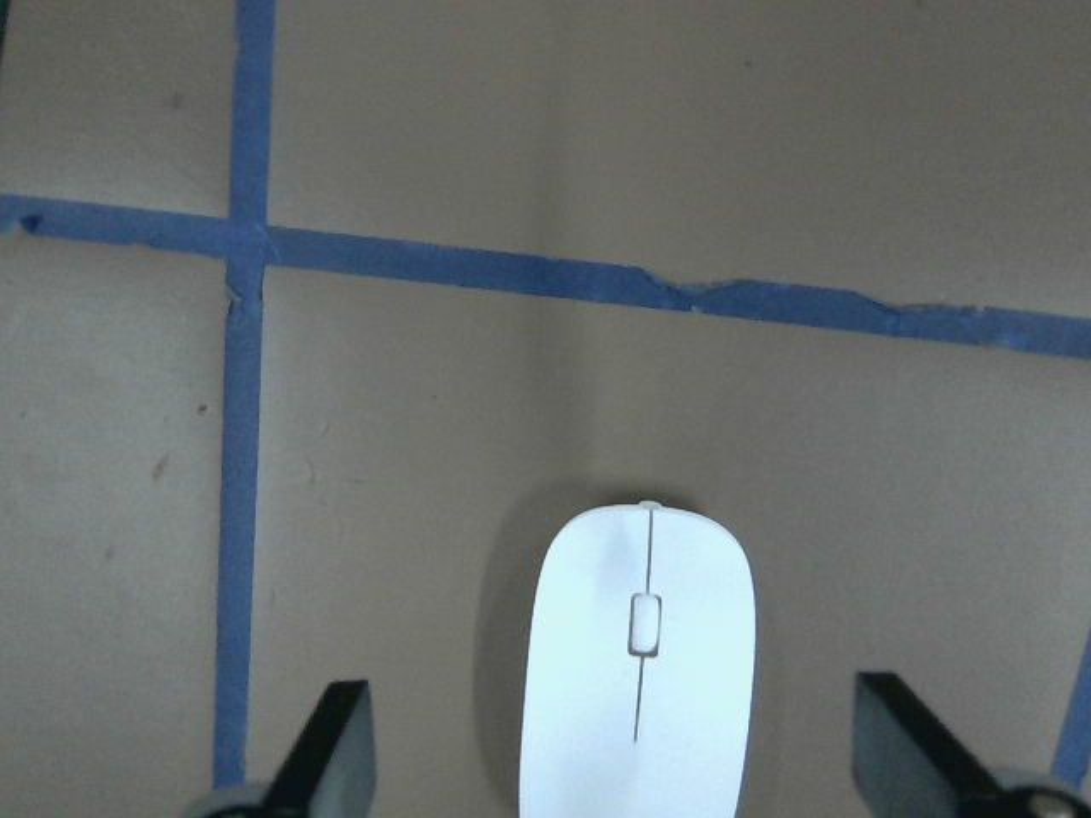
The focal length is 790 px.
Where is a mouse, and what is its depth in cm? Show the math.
Pixel: (641, 621)
Edges: (528, 655), (753, 670)
Apparent size = √((753 - 528)² + (670 - 655)²) = 225 px
Real size ≈ 5.6 cm
Distance = focal length × real size / apparent size = 790 × 5.6 / 225 = 19.7 cm
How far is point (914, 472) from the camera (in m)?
0.208
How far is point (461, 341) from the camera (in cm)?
20.8
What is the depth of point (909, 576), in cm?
21.3
